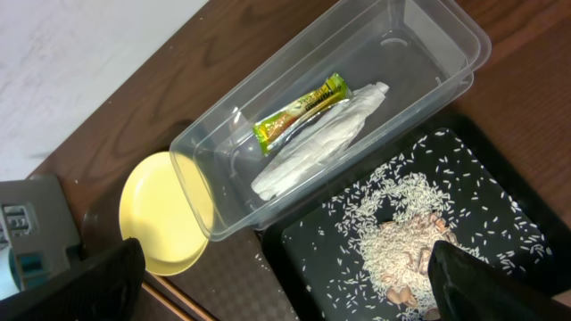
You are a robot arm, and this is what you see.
Question: How much approach distance remains between the fingertips and the yellow plate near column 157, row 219?
Answer: 30.7cm.

Question: What is the projected distance from the fingertips to the yellow-green wrapper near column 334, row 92 along the approach direction?
Answer: 28.4cm.

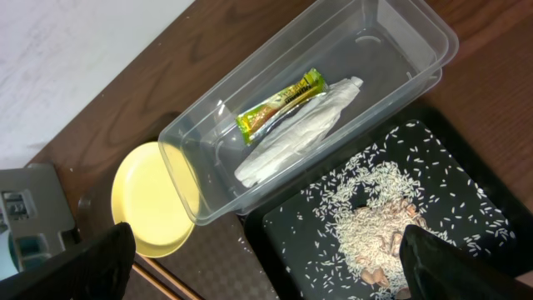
Question: How much approach distance remains between the fingertips and the yellow plate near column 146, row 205?
Answer: 30.7cm.

Question: What is the projected distance from the fingertips to the yellow-green wrapper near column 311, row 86 along the approach direction?
Answer: 28.4cm.

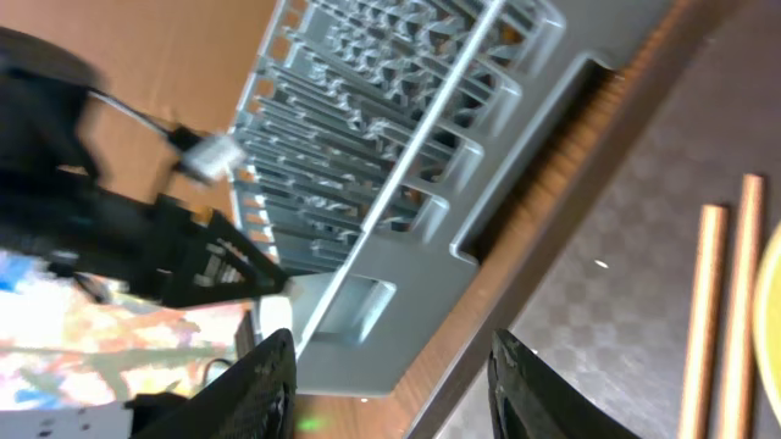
Question: How much approach distance remains between the fingertips and the yellow plate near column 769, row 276?
Answer: 5.7cm.

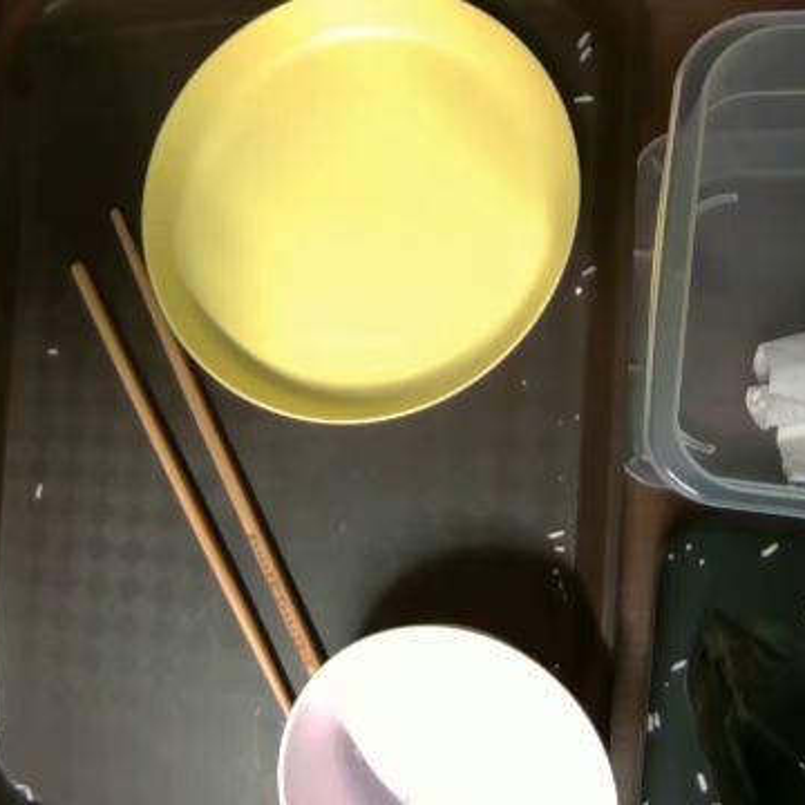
Question: How much approach distance remains between the fingertips and the yellow plate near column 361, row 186?
Answer: 25.6cm.

